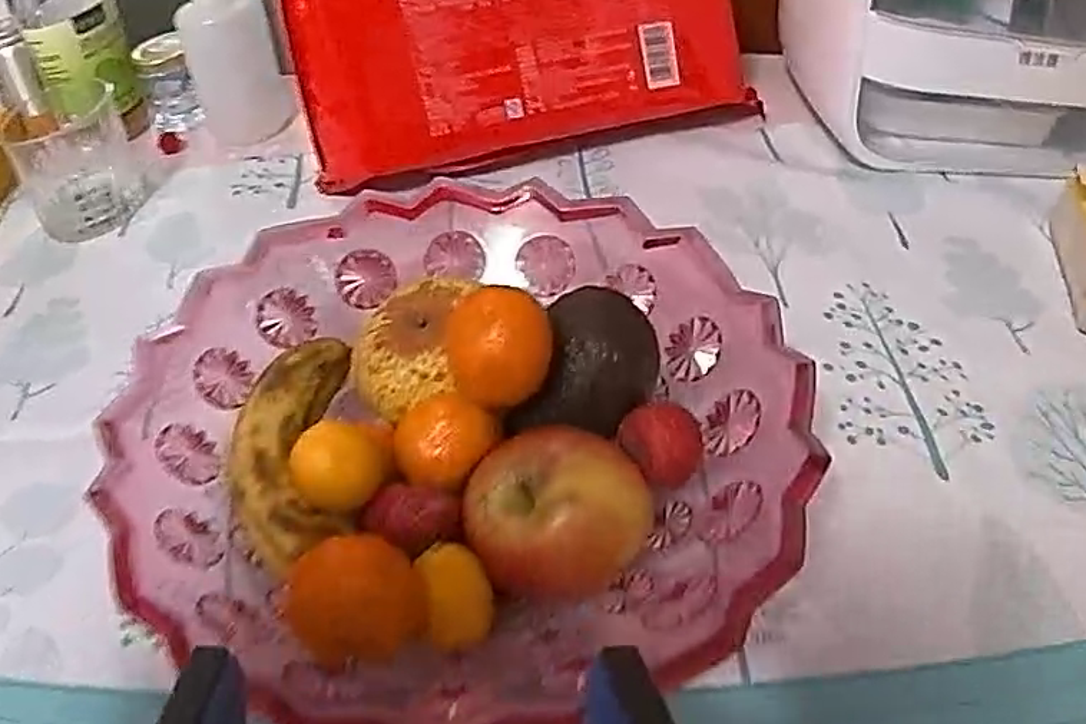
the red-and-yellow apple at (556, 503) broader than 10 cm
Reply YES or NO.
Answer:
NO
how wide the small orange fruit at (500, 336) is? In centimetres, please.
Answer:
4.0
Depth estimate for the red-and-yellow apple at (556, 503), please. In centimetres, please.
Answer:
29.5
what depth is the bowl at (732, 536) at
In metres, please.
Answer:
0.292
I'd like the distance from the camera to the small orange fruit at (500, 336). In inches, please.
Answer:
12.3
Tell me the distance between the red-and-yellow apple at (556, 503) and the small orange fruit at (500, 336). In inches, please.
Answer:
2.5
